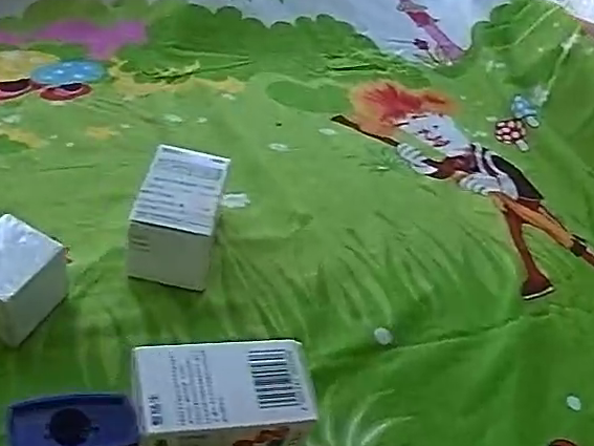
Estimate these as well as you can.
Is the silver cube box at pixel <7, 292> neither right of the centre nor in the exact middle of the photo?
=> yes
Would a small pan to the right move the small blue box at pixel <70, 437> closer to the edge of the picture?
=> yes
